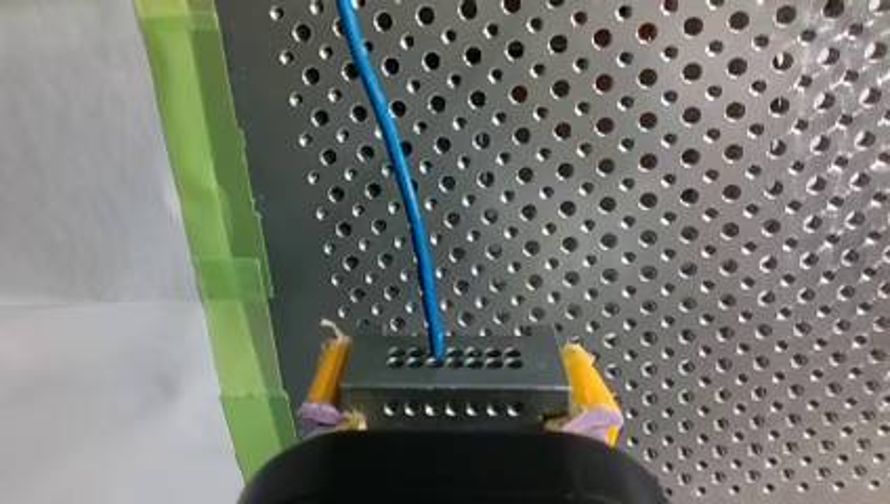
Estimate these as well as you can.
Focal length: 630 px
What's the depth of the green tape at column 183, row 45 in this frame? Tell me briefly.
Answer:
Somewhere near 31.2 cm.
